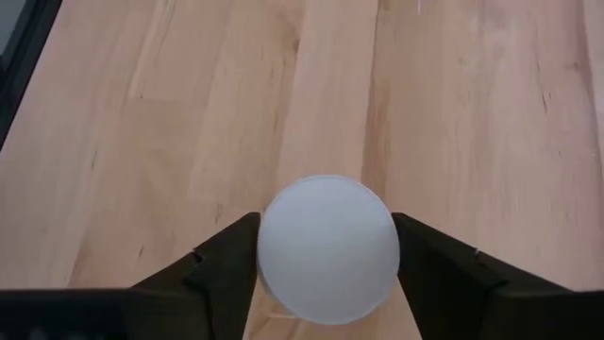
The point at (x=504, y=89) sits 186 mm from the camera.
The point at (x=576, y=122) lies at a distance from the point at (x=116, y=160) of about 266 mm.
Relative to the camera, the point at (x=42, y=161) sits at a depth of 163 mm.
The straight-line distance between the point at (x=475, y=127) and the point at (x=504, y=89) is 34 mm.
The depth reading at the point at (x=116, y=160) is 165 mm.
